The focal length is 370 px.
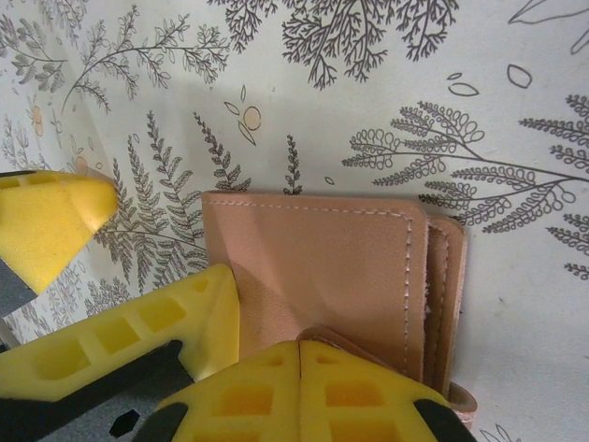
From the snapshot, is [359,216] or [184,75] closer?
[359,216]

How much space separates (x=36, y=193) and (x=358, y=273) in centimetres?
14.4

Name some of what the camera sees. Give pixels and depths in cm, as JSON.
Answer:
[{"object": "salmon leather wallet", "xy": [321, 258], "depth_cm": 9.7}]

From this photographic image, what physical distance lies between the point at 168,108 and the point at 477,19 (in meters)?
0.108

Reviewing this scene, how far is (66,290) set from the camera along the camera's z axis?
23.5 cm

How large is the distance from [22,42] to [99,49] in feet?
0.293

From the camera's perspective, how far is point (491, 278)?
8.1 cm

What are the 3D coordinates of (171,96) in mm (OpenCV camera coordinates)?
(-46, -47, 137)

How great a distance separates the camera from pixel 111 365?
0.076 metres

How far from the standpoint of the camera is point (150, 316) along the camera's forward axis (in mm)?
92

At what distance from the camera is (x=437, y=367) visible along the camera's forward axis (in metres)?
0.088

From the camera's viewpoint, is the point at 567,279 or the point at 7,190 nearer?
the point at 567,279

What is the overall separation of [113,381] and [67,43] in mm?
176

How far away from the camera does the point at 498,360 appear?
0.083m

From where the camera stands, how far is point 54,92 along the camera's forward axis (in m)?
0.196

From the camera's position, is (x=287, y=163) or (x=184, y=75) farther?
(x=184, y=75)

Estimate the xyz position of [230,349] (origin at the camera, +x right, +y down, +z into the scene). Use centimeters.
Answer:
(-2.0, 4.0, 11.3)

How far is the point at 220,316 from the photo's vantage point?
0.105 m
